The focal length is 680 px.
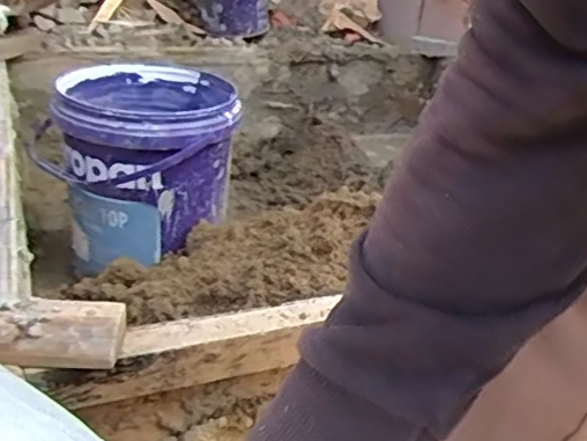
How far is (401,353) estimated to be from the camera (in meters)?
0.248

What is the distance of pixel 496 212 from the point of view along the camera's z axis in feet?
0.794

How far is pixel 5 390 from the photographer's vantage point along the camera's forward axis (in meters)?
0.452

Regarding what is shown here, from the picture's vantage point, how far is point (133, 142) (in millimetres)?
1052

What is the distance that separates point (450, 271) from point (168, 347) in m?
0.455

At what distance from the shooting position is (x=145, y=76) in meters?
1.326

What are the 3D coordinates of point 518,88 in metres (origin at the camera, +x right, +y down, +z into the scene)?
(0.080, -0.047, 0.237)

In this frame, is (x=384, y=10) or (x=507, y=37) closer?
(x=507, y=37)

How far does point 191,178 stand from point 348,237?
0.337m

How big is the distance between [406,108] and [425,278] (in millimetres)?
1791

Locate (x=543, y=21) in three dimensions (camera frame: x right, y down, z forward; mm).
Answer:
(87, -69, 231)

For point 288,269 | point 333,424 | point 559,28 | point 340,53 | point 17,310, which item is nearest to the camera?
point 559,28

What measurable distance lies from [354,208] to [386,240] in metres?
0.671

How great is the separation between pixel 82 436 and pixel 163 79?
3.245ft

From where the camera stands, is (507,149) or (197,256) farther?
(197,256)

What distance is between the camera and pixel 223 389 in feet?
2.416

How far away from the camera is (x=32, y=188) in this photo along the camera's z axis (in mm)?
1533

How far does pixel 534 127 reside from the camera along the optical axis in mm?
236

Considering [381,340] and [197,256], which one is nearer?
[381,340]

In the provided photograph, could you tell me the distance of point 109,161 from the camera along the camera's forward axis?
1075 millimetres

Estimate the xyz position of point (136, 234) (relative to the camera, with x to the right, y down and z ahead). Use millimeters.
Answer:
(-259, 23, 1152)

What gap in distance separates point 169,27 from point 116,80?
0.531 meters

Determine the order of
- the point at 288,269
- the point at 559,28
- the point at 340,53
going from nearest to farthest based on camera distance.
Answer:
the point at 559,28
the point at 288,269
the point at 340,53
